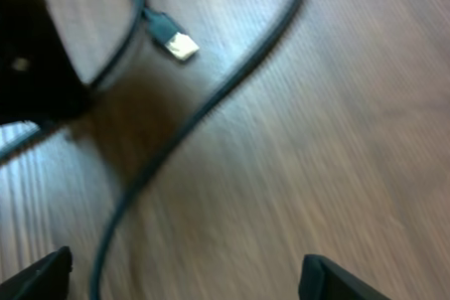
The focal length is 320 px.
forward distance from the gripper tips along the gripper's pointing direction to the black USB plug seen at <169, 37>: 12.5 cm
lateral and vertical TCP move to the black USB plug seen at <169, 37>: 1.2 cm left, 5.4 cm up
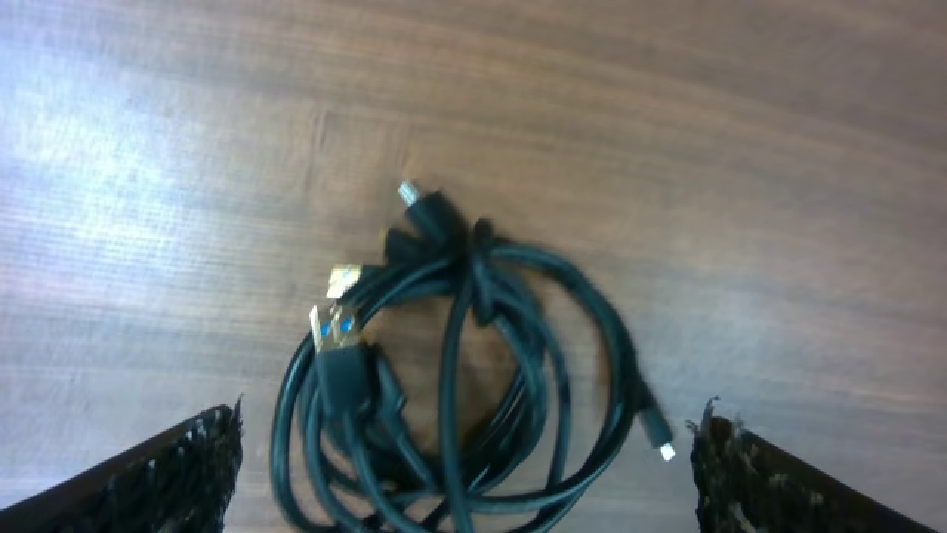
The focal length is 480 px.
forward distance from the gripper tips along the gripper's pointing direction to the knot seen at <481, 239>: 9.6 cm
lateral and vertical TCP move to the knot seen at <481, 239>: 0.3 cm right, 0.2 cm up
